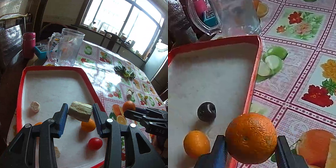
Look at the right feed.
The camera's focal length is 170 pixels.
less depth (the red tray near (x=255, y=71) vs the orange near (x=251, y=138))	The orange
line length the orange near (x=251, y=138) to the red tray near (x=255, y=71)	5.6 in
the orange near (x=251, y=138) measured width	1.3 in
